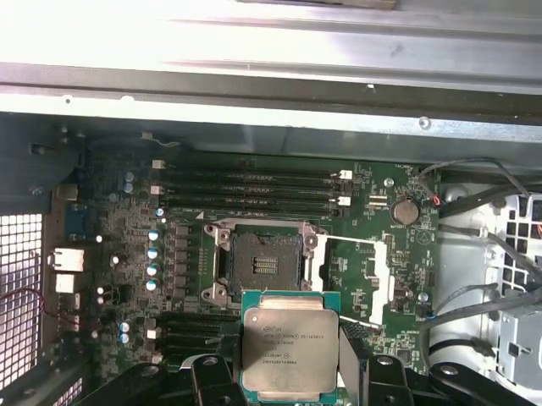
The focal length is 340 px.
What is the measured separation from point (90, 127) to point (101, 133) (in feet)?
0.046

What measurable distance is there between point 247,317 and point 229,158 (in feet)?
0.542

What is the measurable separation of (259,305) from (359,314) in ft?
0.548

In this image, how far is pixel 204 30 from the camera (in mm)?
307

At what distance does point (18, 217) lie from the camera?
22.0 centimetres

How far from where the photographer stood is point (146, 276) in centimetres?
28.3

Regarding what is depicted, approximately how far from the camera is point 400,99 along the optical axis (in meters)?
0.130

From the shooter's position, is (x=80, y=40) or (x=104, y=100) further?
(x=80, y=40)

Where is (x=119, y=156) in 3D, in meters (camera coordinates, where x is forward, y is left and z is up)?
(0.280, 0.127, 0.042)

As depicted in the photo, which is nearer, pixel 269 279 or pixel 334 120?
pixel 334 120

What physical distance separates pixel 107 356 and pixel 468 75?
0.405 meters

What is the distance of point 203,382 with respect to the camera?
0.094 m

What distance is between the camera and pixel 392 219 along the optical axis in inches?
11.15

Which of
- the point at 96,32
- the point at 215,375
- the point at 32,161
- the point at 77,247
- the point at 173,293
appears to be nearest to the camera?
the point at 215,375

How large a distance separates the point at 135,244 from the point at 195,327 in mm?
87

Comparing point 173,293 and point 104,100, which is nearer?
point 104,100

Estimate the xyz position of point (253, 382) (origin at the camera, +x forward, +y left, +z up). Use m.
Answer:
(0.146, 0.008, -0.077)

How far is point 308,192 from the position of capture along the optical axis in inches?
11.04

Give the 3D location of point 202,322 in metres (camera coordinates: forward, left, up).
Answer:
(0.281, 0.057, -0.097)

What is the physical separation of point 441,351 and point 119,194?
31.5 centimetres

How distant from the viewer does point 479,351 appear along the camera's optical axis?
287mm

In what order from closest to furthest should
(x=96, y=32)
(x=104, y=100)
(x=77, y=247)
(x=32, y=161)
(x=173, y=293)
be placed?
(x=104, y=100) < (x=32, y=161) < (x=77, y=247) < (x=173, y=293) < (x=96, y=32)

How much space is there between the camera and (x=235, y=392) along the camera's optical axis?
0.089 meters
